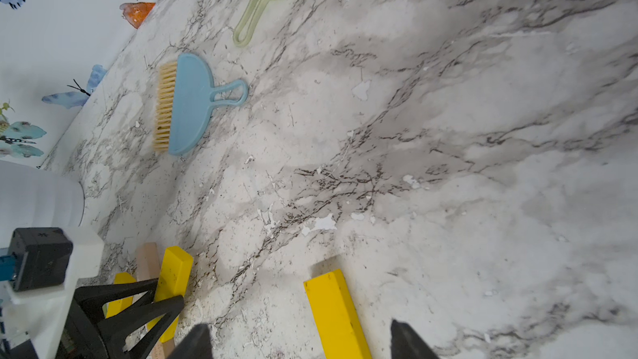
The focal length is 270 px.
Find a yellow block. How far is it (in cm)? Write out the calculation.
Pixel: (346, 351)
Edge pixels: (325, 353), (365, 340)
Apparent span = sqrt((365 - 325)**2 + (353 - 340)**2) = 42 px
Real span ~ 3.2 cm
Depth = focal length * real span / apparent span = 270 * 3.2 / 42 = 20.6 cm
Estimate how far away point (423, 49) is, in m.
0.203
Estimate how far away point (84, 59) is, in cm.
48.4
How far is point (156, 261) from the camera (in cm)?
34.4
